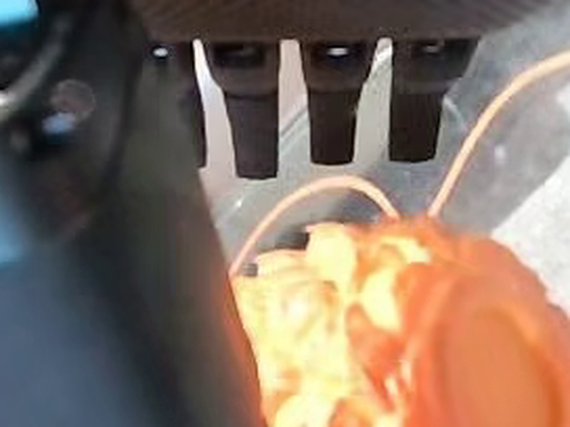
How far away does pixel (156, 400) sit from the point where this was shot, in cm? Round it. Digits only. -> 7
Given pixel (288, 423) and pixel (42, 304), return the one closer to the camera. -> pixel (42, 304)
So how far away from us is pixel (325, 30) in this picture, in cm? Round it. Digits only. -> 8
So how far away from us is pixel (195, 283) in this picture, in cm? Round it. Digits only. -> 7
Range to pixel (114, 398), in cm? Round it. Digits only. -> 6
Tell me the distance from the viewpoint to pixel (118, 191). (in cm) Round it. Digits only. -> 6
